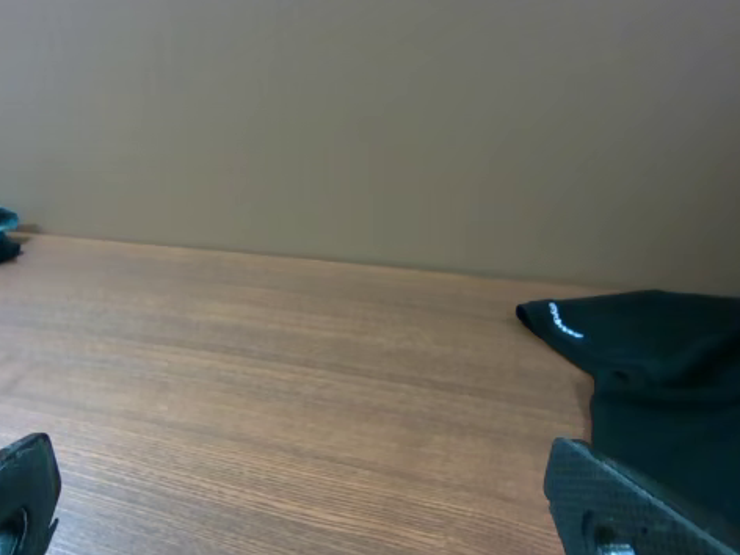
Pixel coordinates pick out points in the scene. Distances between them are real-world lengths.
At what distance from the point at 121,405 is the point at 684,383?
1.456 feet

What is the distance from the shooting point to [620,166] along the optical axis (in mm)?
551

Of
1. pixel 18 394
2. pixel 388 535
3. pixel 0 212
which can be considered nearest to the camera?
pixel 388 535

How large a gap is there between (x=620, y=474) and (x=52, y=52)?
737 mm

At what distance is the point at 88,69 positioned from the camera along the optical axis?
1.944 ft

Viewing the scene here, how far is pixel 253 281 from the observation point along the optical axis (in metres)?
0.597

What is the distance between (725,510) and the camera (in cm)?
32.7

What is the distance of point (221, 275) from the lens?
1.995ft

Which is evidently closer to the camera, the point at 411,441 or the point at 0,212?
the point at 411,441

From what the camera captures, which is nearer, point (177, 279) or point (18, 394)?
point (18, 394)

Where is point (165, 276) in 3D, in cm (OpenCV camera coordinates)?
(-25.0, -0.1, 59.9)

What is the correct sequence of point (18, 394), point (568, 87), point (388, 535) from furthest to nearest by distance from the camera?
point (568, 87)
point (18, 394)
point (388, 535)

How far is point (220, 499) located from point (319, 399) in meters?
0.116

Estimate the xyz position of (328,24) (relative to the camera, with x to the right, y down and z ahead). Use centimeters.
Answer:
(-4.4, -26.5, 52.7)

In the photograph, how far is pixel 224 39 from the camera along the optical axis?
21.69 inches

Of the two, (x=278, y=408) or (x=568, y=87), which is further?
(x=568, y=87)

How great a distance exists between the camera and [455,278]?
0.622 m

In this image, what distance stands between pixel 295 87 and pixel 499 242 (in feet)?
0.962

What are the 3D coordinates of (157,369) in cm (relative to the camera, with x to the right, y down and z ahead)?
(-18.7, 8.1, 43.0)

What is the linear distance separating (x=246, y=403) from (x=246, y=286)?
0.694ft

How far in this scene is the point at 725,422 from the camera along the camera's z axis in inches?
15.44

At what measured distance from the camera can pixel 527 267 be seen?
61.8cm

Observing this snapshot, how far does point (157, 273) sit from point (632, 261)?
0.552 m
